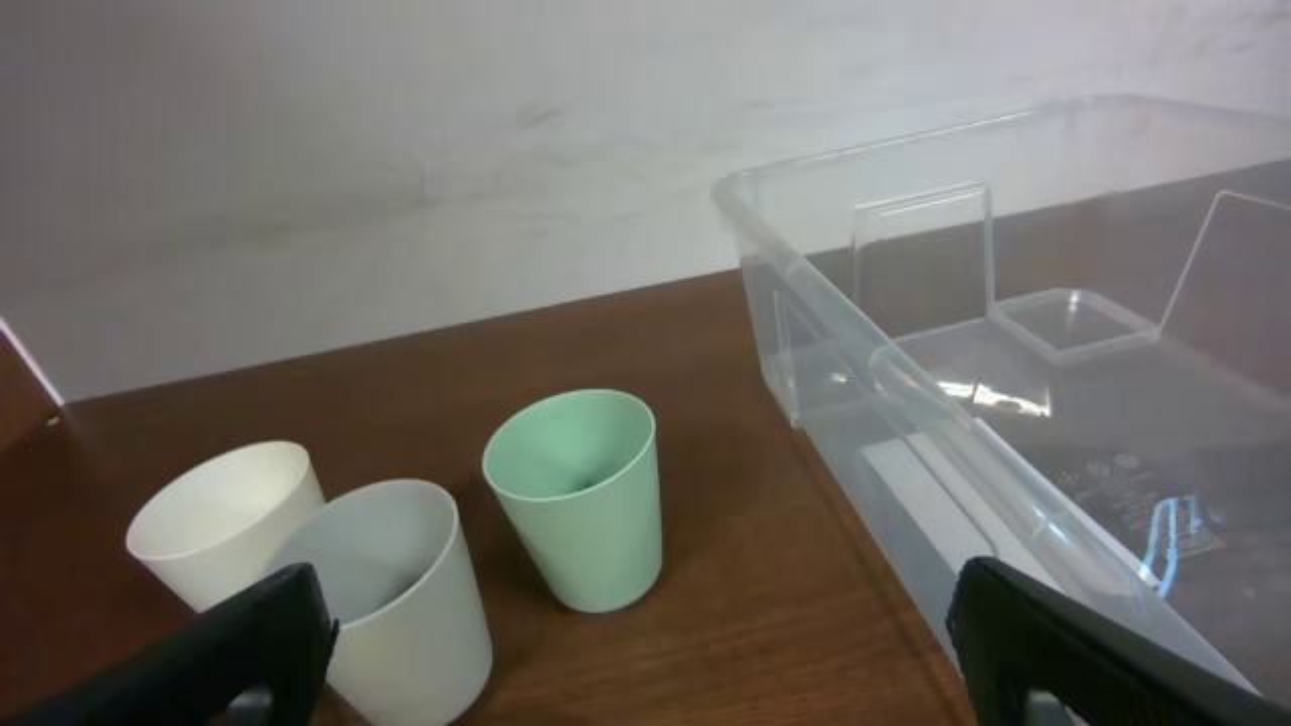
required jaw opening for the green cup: 67 mm
